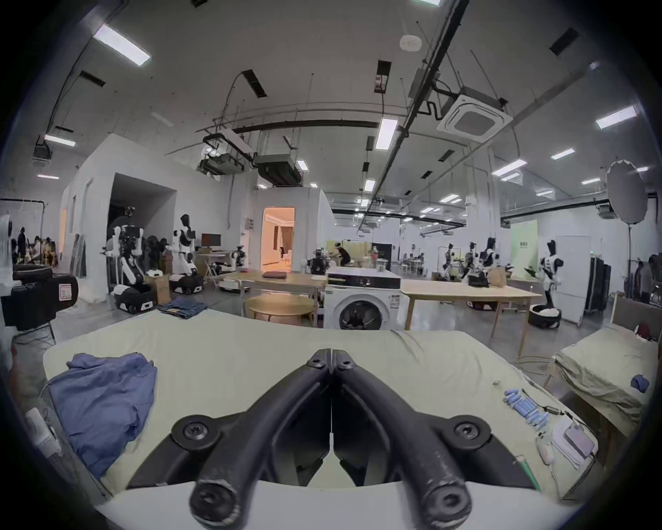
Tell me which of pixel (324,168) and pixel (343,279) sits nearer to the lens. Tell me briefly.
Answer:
Weighing pixel (324,168) against pixel (343,279) for camera distance, the nearer is pixel (343,279).
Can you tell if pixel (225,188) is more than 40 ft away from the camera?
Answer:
nope
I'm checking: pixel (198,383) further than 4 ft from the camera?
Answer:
nope
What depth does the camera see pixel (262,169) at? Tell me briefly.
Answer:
Pixel (262,169) appears at a camera distance of 16.6 ft.
